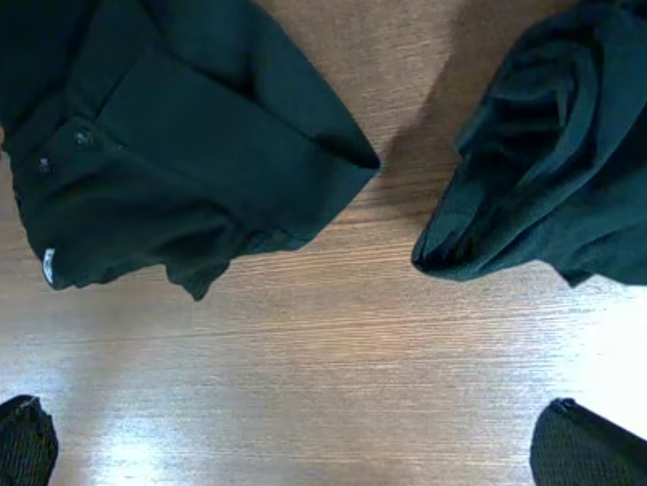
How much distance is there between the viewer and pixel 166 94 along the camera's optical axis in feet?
0.95

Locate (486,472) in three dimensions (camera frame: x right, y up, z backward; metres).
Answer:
(0.113, -0.159, -0.373)

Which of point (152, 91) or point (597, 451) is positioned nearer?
point (597, 451)

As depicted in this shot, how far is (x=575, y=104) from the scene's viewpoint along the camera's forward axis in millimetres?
240

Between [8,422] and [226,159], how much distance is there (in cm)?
23.9

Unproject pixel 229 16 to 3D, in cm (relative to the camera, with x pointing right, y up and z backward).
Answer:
(-5.4, 13.0, -29.6)

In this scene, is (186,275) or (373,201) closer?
(186,275)

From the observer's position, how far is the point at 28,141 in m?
0.30

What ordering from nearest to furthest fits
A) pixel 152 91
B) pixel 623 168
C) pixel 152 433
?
pixel 623 168 < pixel 152 91 < pixel 152 433

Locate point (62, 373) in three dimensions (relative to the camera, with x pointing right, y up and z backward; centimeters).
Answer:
(-21.9, -11.0, -42.6)

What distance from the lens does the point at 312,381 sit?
38.3 cm

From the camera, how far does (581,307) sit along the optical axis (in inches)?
13.18

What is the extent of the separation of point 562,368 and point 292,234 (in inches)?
7.63

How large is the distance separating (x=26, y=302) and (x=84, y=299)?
5.7 centimetres

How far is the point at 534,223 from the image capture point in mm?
280

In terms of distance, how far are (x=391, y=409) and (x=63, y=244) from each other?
0.25m

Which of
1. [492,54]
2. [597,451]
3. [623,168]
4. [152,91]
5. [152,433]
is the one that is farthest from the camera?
[152,433]

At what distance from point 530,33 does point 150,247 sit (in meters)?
0.24

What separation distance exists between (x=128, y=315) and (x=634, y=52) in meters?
0.36

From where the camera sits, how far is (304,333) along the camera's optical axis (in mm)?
375

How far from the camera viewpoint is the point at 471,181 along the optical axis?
28.4 cm

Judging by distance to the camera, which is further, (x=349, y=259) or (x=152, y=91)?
(x=349, y=259)

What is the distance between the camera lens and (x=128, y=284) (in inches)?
15.51
